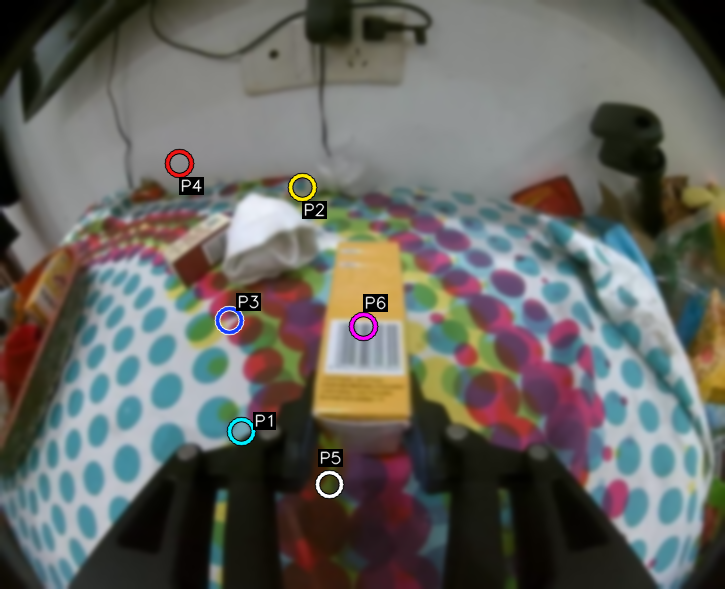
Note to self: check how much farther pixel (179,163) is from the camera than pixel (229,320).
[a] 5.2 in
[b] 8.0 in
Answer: [a] 5.2 in
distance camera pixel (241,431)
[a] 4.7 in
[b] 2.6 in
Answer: [a] 4.7 in
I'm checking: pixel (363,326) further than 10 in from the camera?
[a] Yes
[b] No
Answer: [b] No
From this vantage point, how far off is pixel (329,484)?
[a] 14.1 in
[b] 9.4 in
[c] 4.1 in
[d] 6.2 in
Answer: [c] 4.1 in
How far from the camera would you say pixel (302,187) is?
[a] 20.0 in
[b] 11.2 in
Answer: [b] 11.2 in
